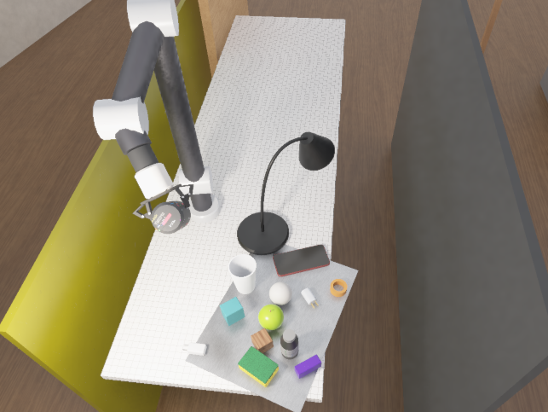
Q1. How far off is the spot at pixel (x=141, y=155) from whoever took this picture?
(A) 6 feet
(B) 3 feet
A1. (B) 3 feet

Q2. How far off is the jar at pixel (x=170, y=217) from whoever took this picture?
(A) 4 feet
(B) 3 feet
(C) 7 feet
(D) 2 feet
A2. (B) 3 feet

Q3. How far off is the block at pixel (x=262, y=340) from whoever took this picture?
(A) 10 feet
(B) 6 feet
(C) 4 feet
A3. (C) 4 feet

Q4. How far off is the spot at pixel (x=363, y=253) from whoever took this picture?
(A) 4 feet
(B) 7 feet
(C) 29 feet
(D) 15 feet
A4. (B) 7 feet

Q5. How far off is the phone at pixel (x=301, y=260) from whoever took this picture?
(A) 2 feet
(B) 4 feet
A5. (B) 4 feet

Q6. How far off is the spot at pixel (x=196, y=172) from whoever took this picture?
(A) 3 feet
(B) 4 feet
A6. (B) 4 feet

